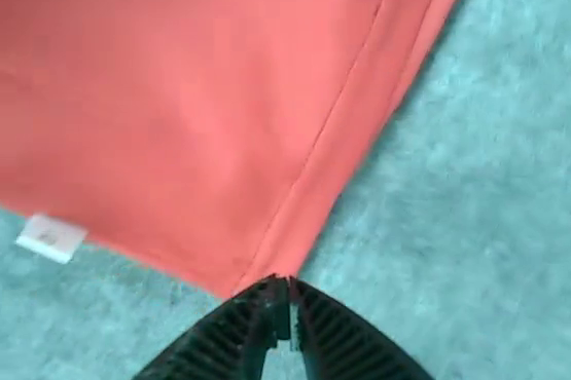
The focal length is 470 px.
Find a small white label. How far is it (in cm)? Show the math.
Pixel: (49, 237)
Edges: (25, 226), (76, 248)
Span in pixels = √((76 − 25)² + (248 − 226)²) = 56 px
Actual span ≈ 1.8 cm
Distance from the camera = focal length × actual span ÷ span in pixels = 470 × 1.8 ÷ 56 = 15.1 cm
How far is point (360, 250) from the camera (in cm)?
18.9
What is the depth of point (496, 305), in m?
0.20
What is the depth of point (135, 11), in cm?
15.5
